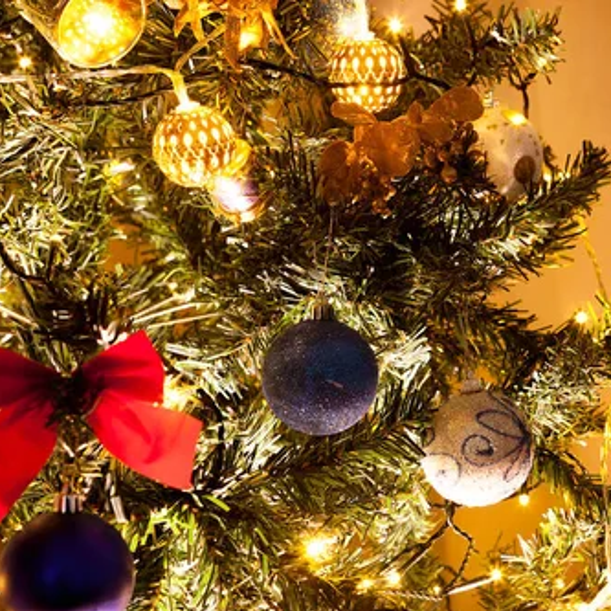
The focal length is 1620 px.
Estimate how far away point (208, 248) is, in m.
0.938
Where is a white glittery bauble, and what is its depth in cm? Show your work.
Location: (477, 450)
Opposite edges: (466, 505), (490, 393)
Apparent size = √((490 - 466)² + (505 - 393)²) = 115 px
True size ≈ 5.8 cm
Depth = focal length · true size / apparent size = 1620 · 5.8 / 115 = 81.7 cm
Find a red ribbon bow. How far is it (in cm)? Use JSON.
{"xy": [35, 424], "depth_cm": 72.4}
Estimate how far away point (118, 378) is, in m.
0.726
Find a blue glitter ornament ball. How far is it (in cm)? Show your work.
Location: (66, 577)
Opposite edges: (2, 600), (129, 553)
Apparent size = √((129 - 2)² + (600 - 553)²) = 135 px
True size ≈ 5.8 cm
Depth = focal length · true size / apparent size = 1620 · 5.8 / 135 = 69.6 cm
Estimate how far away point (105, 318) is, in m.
0.742
